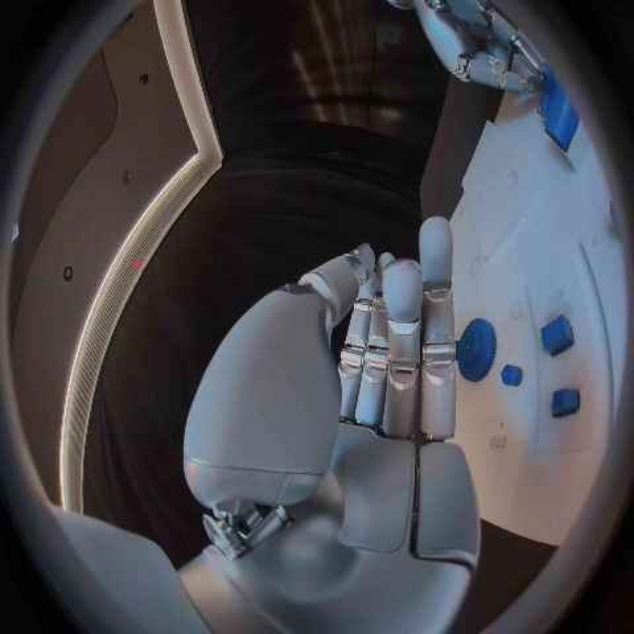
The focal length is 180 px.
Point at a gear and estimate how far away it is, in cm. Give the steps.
Pixel: (476, 349)
Opposite edges: (476, 318), (476, 381)
Size in the image = 381 - 318 = 63 px
Physical size ≈ 5.7 cm
Depth = focal length × physical size / size in the image = 180 × 5.7 / 63 = 16.3 cm
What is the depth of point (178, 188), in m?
1.22
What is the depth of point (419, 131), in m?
0.73
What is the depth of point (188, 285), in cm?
90.1
